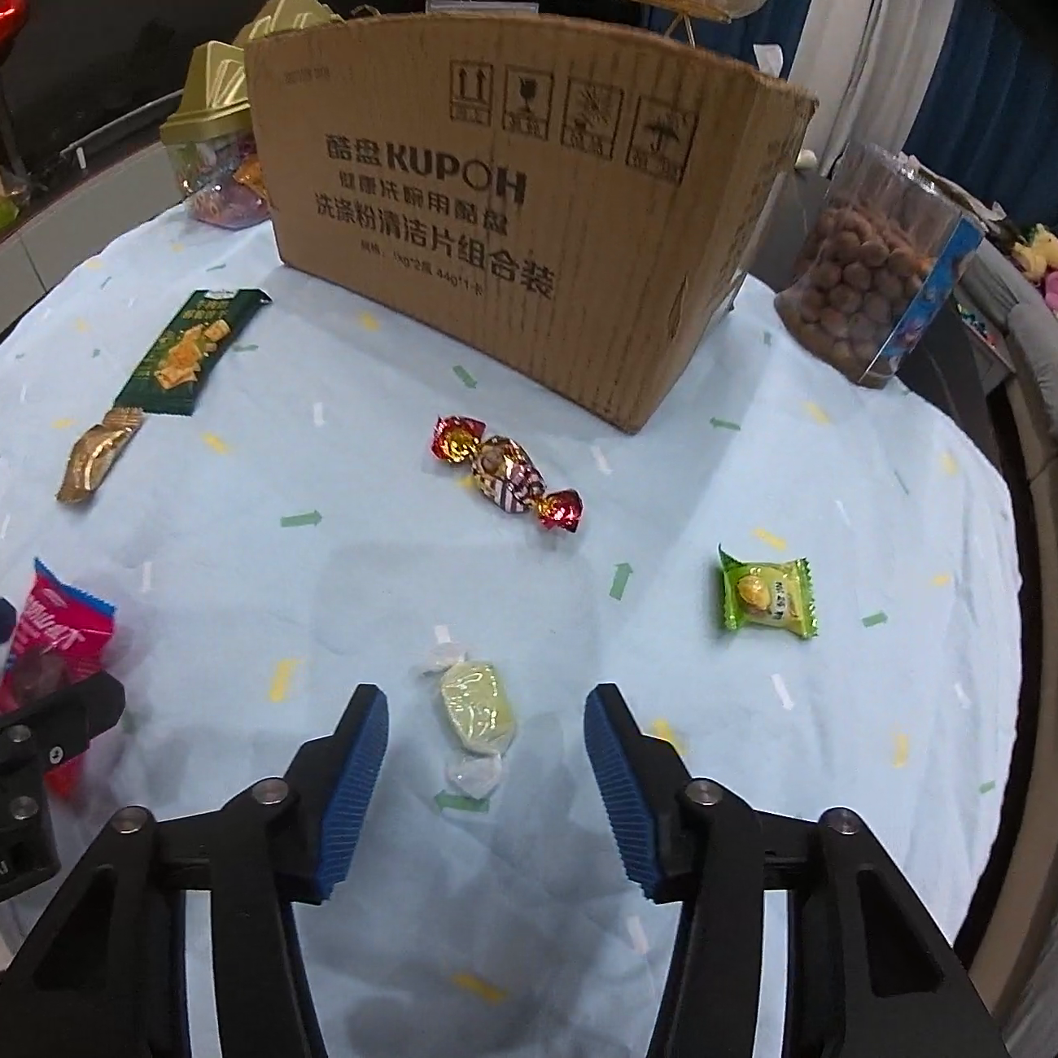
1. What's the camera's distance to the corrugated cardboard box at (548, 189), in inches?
4.9 in
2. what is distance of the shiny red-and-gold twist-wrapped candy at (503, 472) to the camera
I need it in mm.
164 mm
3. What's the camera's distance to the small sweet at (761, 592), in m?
0.154 m
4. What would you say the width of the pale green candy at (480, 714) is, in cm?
1.7 cm
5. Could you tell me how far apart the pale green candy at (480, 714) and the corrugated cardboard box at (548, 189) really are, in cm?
16.1 cm
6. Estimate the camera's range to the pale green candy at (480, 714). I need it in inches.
5.4 in
